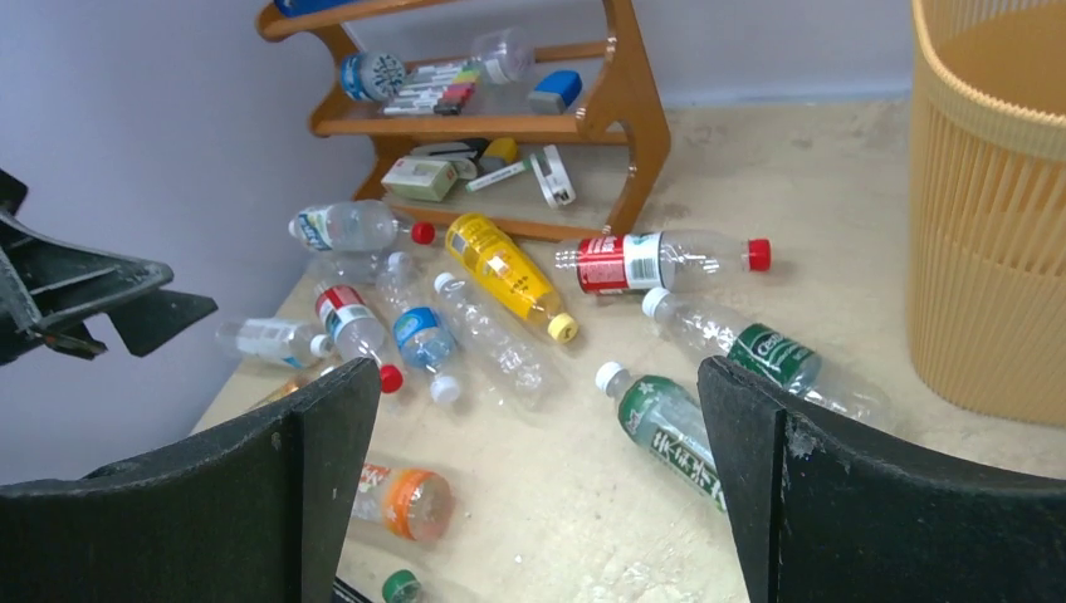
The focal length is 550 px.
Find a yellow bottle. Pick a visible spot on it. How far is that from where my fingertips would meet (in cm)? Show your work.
Where the fingertips would meet: pixel (537, 366), depth ≈ 15.0 cm
Yellow bottle: pixel (483, 248), depth ≈ 64.7 cm
Ahead = object depth − fingertip depth = 64.7 − 15.0 = 49.7 cm
Right of the fingertips ≈ -6.9 cm
Down from the fingertips ≈ -8.8 cm
Distance = √(ahead² + right² + down²) = √(49.7² + (-6.9)² + (-8.8)²) = 50.9 cm
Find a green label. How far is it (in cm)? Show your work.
Location: (764, 351)
Opposite edges: (737, 337), (798, 369)
Size in pixels = √((798 − 737)² + (369 − 337)²) = 69 px
Actual size ≈ 5.4 cm
Distance from the camera = focal length × actual size ÷ size in pixels = 550 × 5.4 ÷ 69 = 43.0 cm
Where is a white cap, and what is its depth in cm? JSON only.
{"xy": [612, 367], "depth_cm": 51.3}
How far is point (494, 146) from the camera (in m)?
0.806
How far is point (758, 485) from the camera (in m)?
0.109
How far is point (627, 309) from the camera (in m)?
0.597
